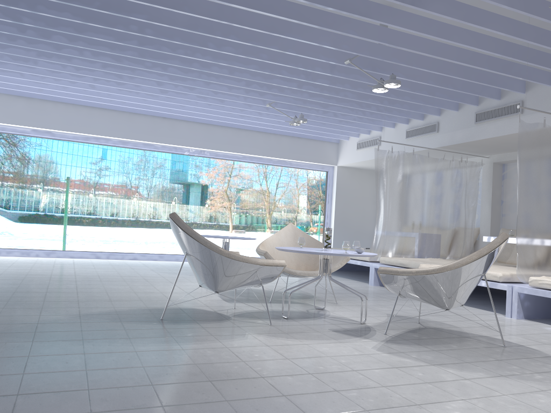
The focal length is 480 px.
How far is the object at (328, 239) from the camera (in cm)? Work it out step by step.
Edges: (328, 227), (327, 248)
Real size: about 17.6 cm
Size in pixels = sqrt((328 - 327)^2 + (248 - 227)^2) = 21 px
Distance = focal length * real size / size in pixels = 480 * 17.6 / 21 = 402.3 cm
